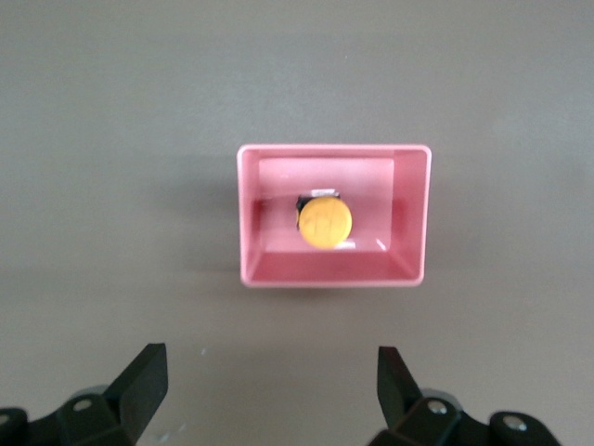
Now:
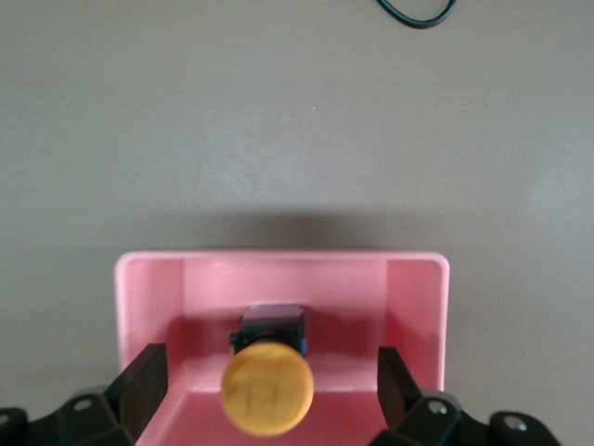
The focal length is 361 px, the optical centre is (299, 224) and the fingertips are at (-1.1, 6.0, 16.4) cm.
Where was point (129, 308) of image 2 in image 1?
[244, 181]
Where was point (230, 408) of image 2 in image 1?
[306, 231]
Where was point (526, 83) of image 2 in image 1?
[495, 37]
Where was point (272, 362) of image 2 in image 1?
[328, 206]
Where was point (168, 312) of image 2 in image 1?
[254, 194]
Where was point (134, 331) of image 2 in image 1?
[245, 196]
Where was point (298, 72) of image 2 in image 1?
[335, 31]
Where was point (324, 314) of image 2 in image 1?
[351, 198]
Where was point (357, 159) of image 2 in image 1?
[375, 93]
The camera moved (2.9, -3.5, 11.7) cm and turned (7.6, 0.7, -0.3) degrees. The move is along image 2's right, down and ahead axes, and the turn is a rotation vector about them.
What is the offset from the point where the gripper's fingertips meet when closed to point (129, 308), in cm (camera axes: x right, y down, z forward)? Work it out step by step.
Same point in image 1: (244, 181)
Lens distortion: small
Corrected for the turn = (244, 181) rotated by (-7.6, -0.7, 0.3) degrees = (240, 229)
Disparity in x = 240 − 129 = 111 px
Pixels from centre = 240 − 299 = -59 px
Depth = (focal length × move right − pixels from centre × move ahead) ÷ disparity = (361 × 2.9 − (-59) × 11.7) ÷ 111 = (1046.9 − (-690.3)) ÷ 111 = 1737.2 ÷ 111 = 15.7 cm
Right of the camera = (x − centre x) × depth ÷ focal length = (129 − 299) × 15.7 ÷ 361 = -7.4 cm
Down from the camera = (y − centre y) × depth ÷ focal length = (308 − 224) × 15.7 ÷ 361 = 3.7 cm
From the fingertips = (right, down, depth) − fingertips = (-7.4, 3.7, 15.7) − (-1.1, 6.0, 16.4) = (-6.3, -2.3, -0.7) cm
If I closed now, would that point be between the fingertips? no
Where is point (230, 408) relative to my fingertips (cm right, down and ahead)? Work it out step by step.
Same point in image 1: (306, 231)
Lens distortion: small
Corrected for the turn = (306, 231) rotated by (-7.6, -0.7, 0.3) degrees = (301, 279)
Disparity in y = 279 − 408 = -129 px
Pixels from centre = 279 − 224 = 55 px
Depth = (focal length × move down − pixels from centre × move ahead) ÷ disparity = (361 × (-3.5) − 55 × 11.7) ÷ (-129) = (-1263.5 − 643.5) ÷ (-129) = -1907 ÷ (-129) = 14.8 cm
Right of the camera = (x − centre x) × depth ÷ focal length = (230 − 299) × 14.8 ÷ 361 = -2.8 cm
Down from the camera = (y − centre y) × depth ÷ focal length = (408 − 224) × 14.8 ÷ 361 = 7.5 cm
From the fingertips = (right, down, depth) − fingertips = (-2.8, 7.5, 14.8) − (-1.1, 6.0, 16.4) = (-1.7, 1.5, -1.6) cm
If I closed now, would that point be between the fingertips? maybe
